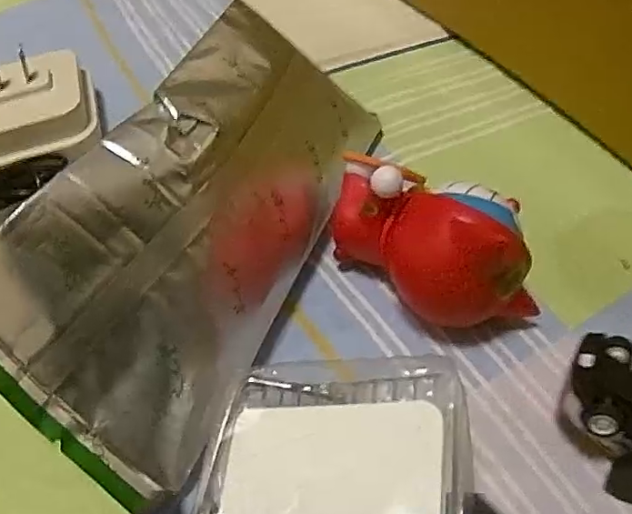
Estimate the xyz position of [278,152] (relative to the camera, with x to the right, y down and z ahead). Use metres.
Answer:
(-0.012, -0.034, 0.218)

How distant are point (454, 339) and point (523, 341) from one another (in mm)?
24

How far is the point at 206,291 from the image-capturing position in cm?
18.6

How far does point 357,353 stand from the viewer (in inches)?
8.49

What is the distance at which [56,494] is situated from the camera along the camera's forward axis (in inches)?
7.07

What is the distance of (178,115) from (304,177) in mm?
54

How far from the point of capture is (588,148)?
292 millimetres

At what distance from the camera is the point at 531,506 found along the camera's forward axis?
179mm

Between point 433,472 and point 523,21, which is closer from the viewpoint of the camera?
point 433,472

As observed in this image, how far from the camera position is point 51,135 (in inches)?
10.25

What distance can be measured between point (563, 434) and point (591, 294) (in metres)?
0.062

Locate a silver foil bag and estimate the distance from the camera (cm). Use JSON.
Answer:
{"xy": [149, 220], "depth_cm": 17.7}

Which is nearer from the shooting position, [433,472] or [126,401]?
[433,472]

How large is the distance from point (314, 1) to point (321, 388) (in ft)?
0.909

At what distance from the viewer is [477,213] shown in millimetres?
195

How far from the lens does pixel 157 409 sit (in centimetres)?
17.3

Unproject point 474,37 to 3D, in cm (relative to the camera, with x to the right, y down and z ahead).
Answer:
(8.2, -11.7, 33.8)

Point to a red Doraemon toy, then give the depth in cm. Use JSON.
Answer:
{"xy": [445, 252], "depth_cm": 19.4}

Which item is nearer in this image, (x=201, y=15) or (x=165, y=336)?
(x=165, y=336)
